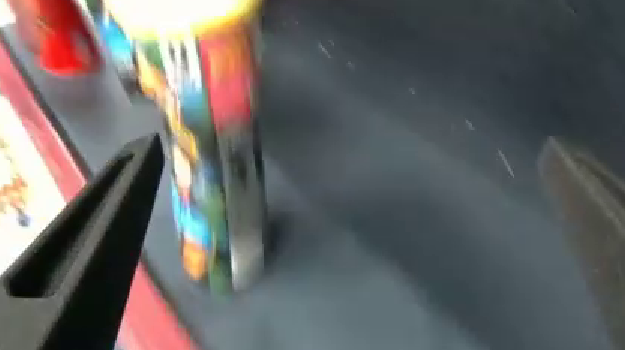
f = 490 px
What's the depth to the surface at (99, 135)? Close to 0.492 metres.
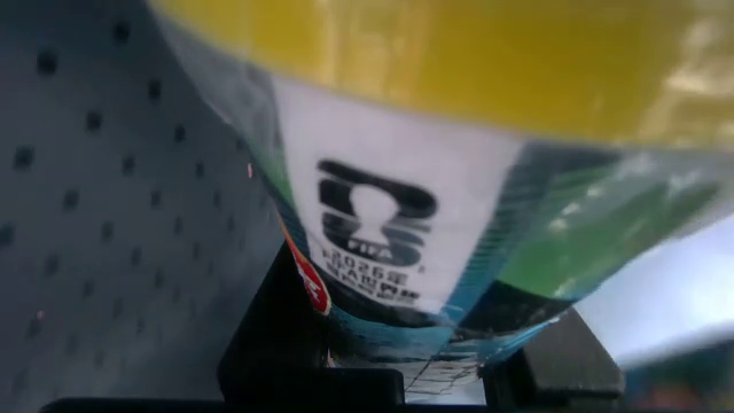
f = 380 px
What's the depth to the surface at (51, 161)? Close to 0.132 metres.
